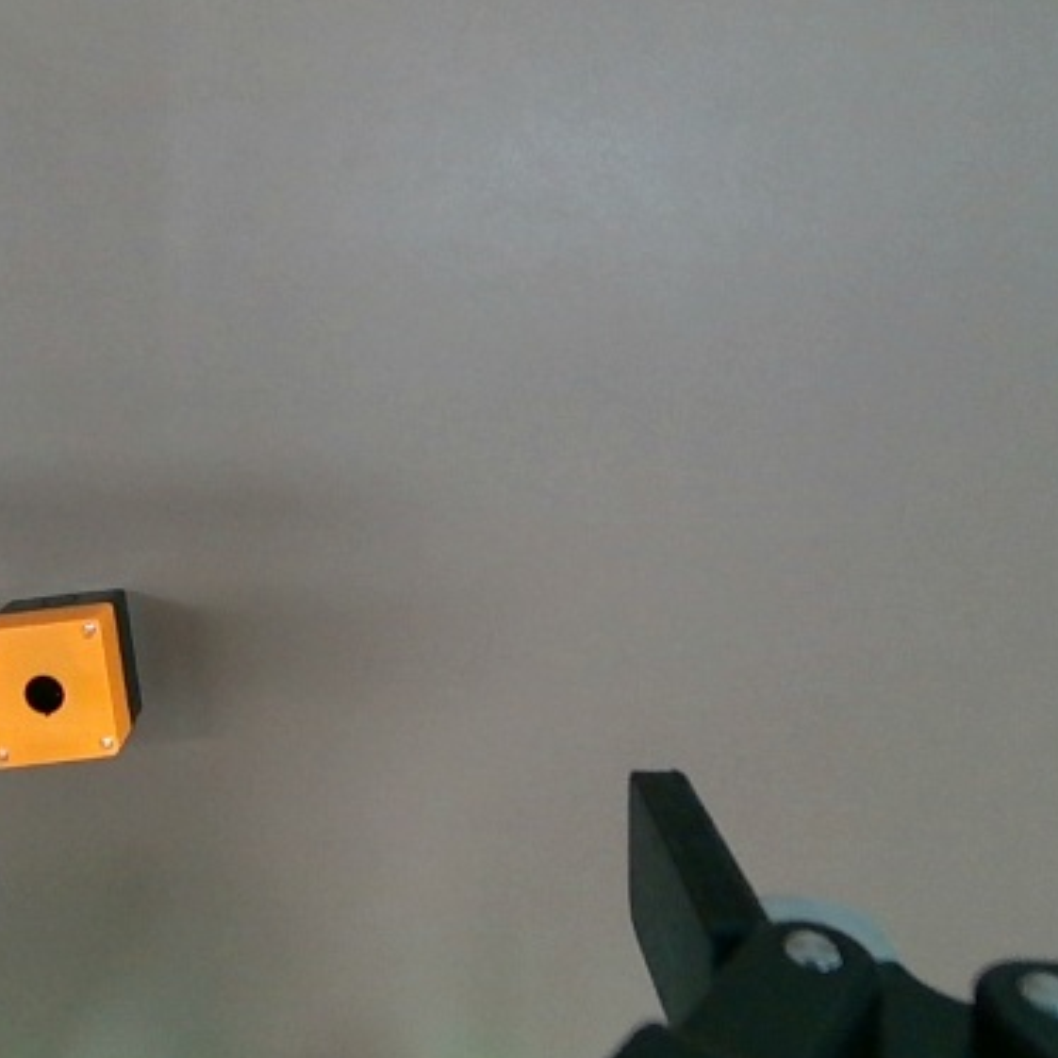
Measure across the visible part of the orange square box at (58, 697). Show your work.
Physical size ≈ 8.9 cm
Edge pixels: (44, 597), (67, 759)
Size in the image = √((67 − 44)² + (759 − 597)²) = 164 px
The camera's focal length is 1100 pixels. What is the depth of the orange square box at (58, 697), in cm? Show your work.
Distance from the camera = focal length × physical size ÷ size in the image = 1100 × 8.9 ÷ 164 = 59.7 cm
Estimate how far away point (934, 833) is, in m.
0.659
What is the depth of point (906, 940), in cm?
66.6
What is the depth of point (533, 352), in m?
0.632
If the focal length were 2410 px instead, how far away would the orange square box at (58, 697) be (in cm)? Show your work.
Distance from the camera = focal length × physical size ÷ size in the image = 2410 × 8.9 ÷ 164 = 130.8 cm
